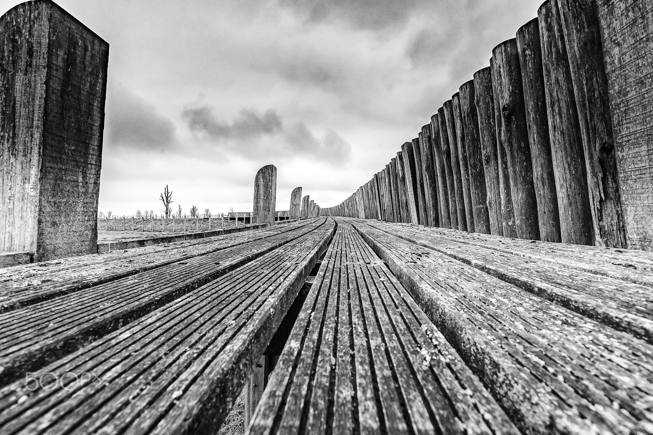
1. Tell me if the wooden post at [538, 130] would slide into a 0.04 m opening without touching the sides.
no
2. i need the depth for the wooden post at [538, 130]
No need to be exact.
roughly 1.76 m
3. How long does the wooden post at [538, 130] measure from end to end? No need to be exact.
roughly 1.20 m
